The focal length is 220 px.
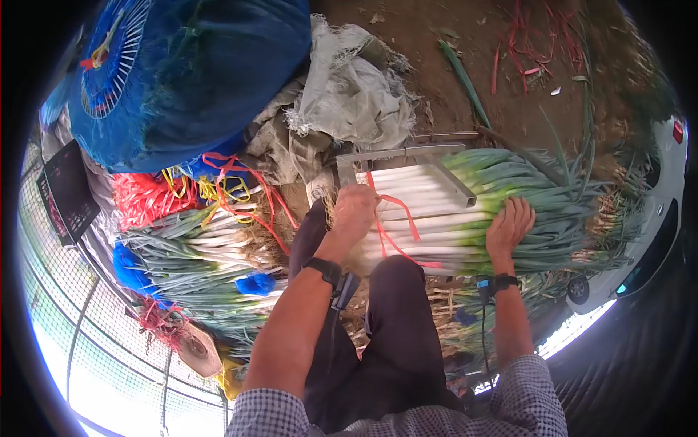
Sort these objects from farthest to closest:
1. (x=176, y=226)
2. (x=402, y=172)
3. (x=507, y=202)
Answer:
(x=176, y=226) → (x=402, y=172) → (x=507, y=202)

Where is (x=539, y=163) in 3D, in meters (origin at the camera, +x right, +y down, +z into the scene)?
(0.600, -0.208, 0.544)

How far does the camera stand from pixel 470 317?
140.8 cm

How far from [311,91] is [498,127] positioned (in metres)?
0.858

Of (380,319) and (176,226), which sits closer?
(380,319)

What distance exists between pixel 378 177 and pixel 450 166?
218 mm

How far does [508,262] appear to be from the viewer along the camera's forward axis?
0.432m

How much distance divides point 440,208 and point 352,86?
0.417m

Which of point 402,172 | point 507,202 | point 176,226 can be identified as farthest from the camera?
point 176,226

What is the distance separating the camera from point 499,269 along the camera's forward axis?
438 millimetres

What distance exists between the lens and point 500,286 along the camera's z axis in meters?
0.423

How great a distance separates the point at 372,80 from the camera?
1.899 feet

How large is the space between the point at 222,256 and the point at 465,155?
1036 millimetres

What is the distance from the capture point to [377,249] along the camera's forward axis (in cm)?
53.7

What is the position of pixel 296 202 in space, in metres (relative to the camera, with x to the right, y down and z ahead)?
(-0.255, -0.092, 0.874)

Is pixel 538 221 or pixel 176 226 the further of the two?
pixel 176 226

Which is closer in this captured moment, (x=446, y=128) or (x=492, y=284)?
(x=492, y=284)

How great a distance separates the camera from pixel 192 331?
4.073ft

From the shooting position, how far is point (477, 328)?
144.3 cm

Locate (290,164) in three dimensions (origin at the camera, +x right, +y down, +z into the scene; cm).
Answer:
(-21.8, -19.4, 67.1)

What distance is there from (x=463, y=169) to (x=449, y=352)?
2248 millimetres

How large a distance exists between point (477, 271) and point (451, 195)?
0.801ft

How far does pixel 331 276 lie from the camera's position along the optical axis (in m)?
0.345
